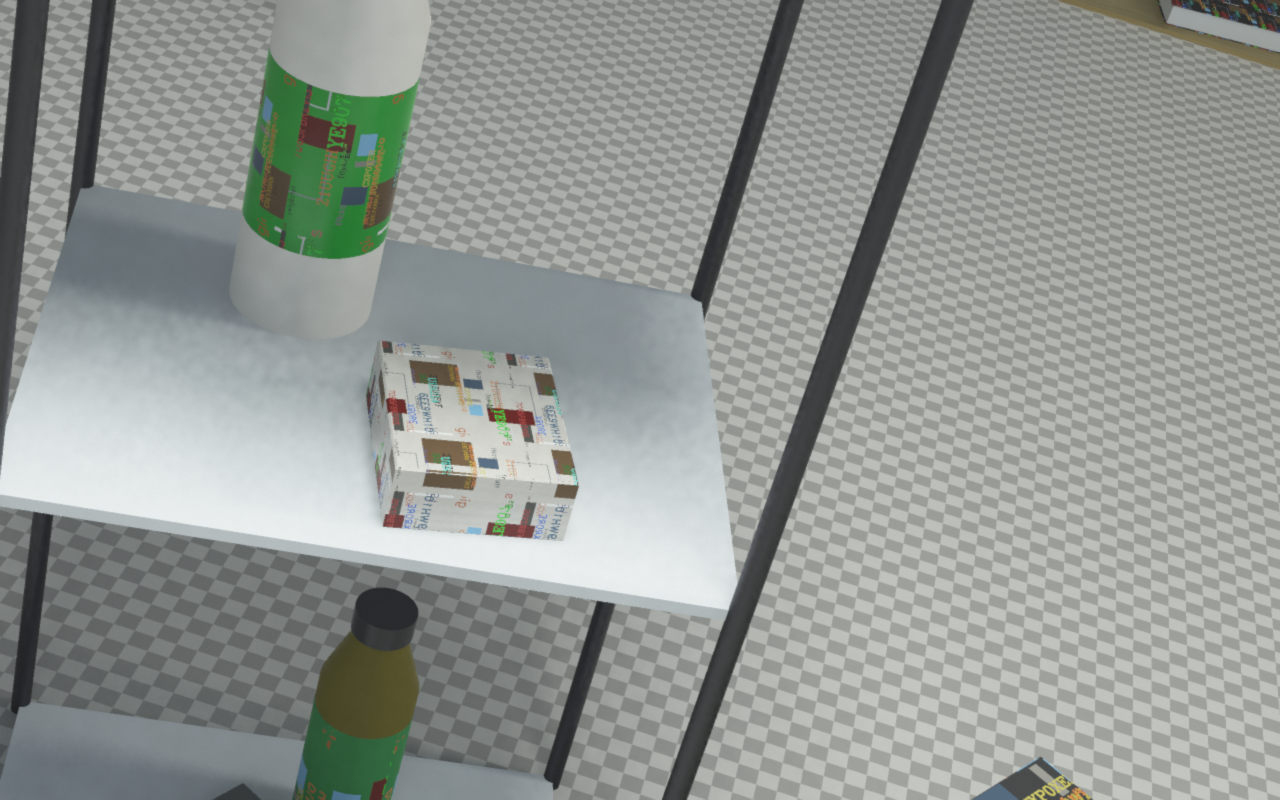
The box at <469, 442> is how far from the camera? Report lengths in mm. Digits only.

840

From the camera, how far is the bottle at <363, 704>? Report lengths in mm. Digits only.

1047

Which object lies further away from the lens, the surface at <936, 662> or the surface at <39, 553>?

surface at <936, 662>

